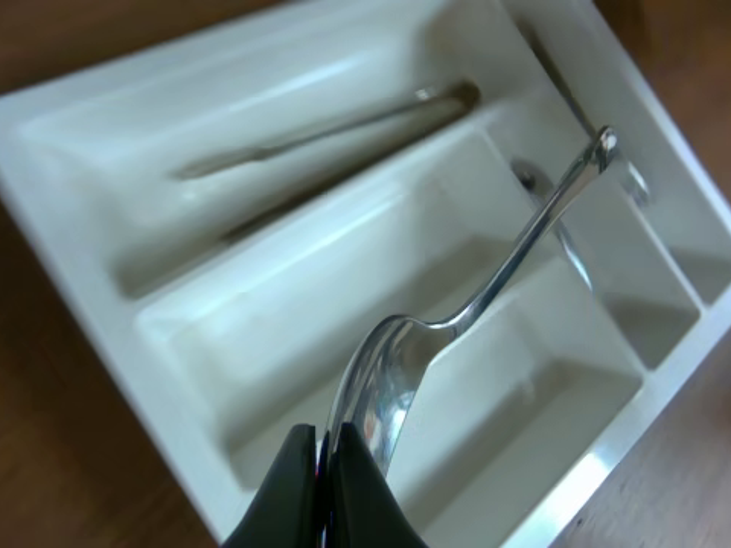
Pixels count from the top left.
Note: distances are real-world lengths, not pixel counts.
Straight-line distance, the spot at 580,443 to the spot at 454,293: 119 millimeters.
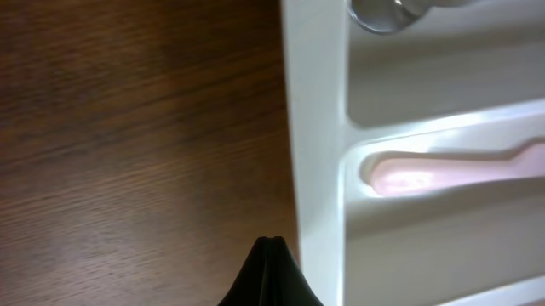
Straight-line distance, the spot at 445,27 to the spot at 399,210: 102 millimeters.
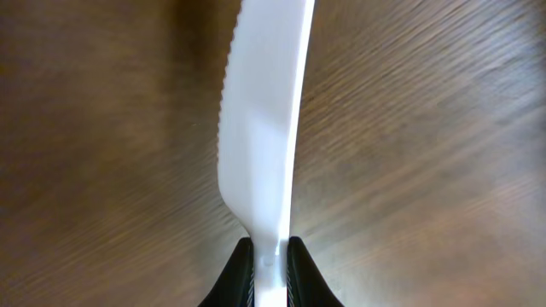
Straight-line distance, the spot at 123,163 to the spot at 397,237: 115 millimeters.
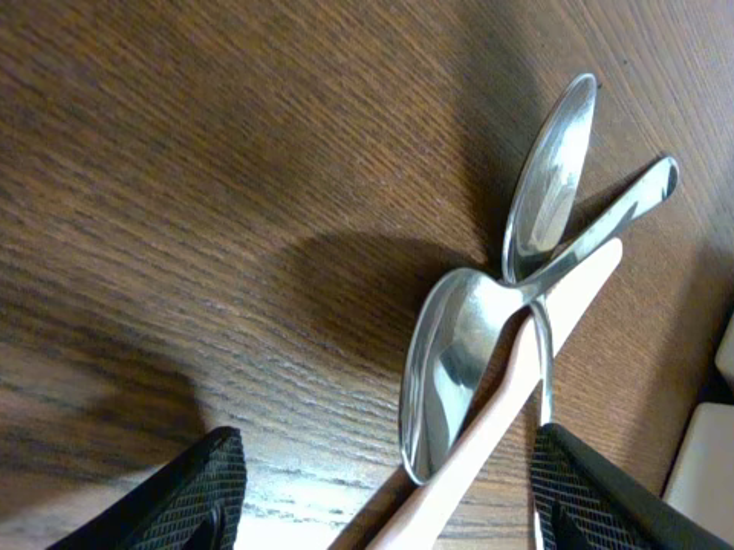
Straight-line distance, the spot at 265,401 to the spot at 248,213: 40 millimeters.
